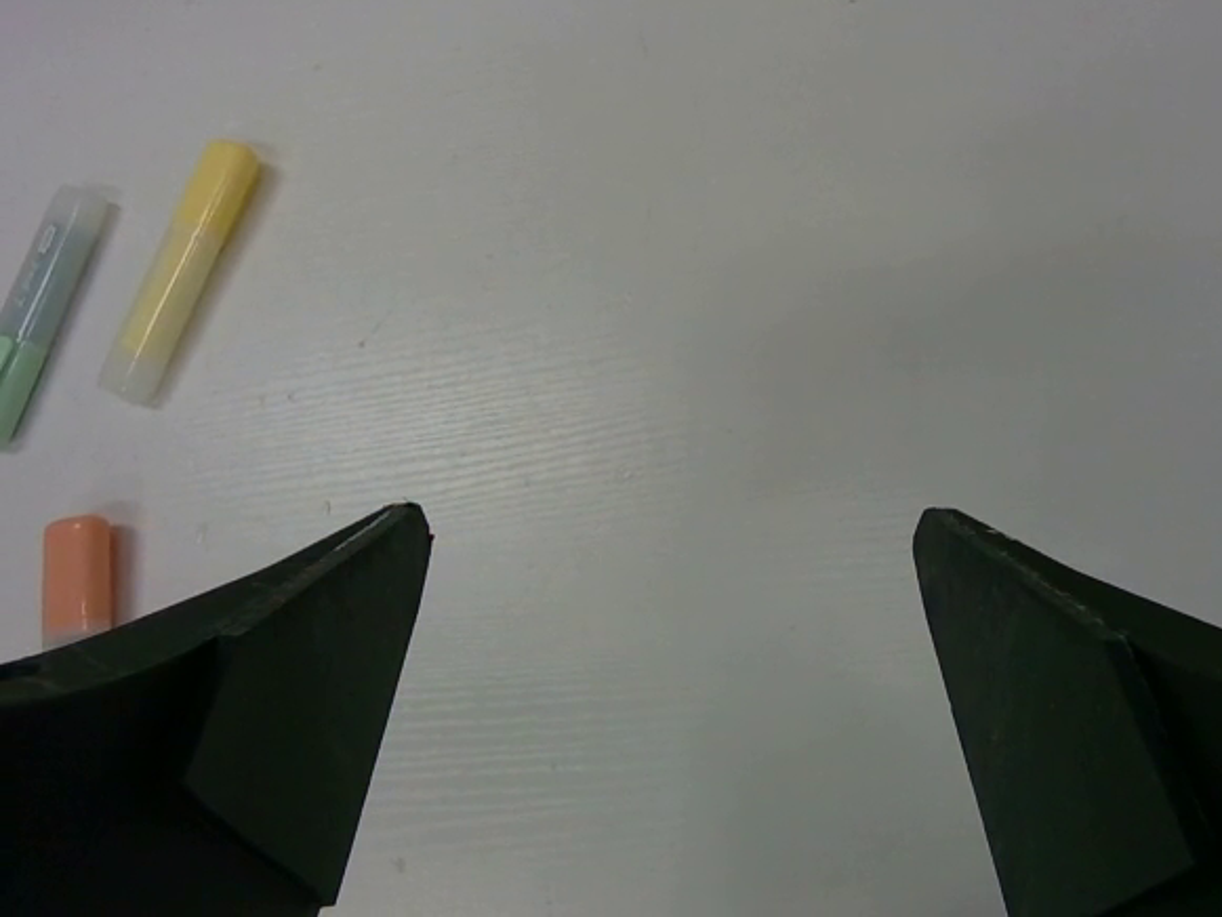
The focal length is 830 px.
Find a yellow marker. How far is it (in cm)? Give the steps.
Position in the image: (221, 181)
Edges: (121, 396), (239, 145)
Size in pixels = sqrt((239 - 121)**2 + (396 - 145)**2) = 277 px
Real size ~ 11.6 cm
Depth = focal length * real size / size in pixels = 830 * 11.6 / 277 = 34.8 cm
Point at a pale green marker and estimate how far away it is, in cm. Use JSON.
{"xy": [34, 308], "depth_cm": 34.8}
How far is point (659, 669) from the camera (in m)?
0.289
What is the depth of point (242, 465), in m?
0.330
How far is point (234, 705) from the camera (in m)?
0.087
